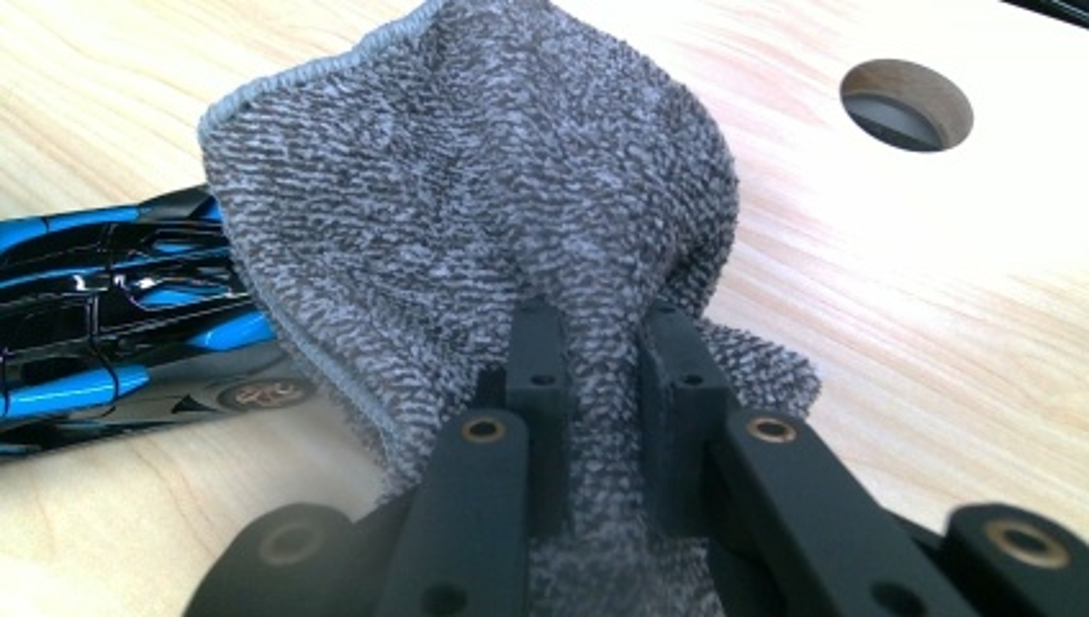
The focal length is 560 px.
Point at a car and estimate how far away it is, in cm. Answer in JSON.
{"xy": [142, 350], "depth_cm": 13.7}
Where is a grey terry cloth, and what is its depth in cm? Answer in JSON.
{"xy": [479, 165], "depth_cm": 11.1}
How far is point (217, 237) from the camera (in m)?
0.151
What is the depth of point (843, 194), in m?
0.197
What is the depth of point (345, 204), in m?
0.100
